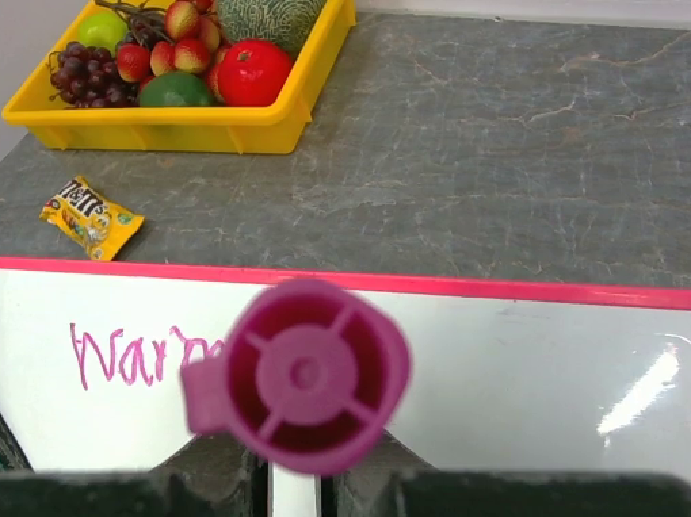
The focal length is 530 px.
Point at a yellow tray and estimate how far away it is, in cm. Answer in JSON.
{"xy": [225, 129], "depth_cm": 49.7}
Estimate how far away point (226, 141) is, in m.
0.52
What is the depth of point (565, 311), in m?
0.17
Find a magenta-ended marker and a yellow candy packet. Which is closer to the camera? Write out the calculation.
Magenta-ended marker: pixel (306, 379), depth ≈ 6.2 cm
Yellow candy packet: pixel (95, 222), depth ≈ 51.9 cm
Compare the depths: 6.2 < 51.9
Closer to the camera: magenta-ended marker
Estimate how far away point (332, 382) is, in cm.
6.3
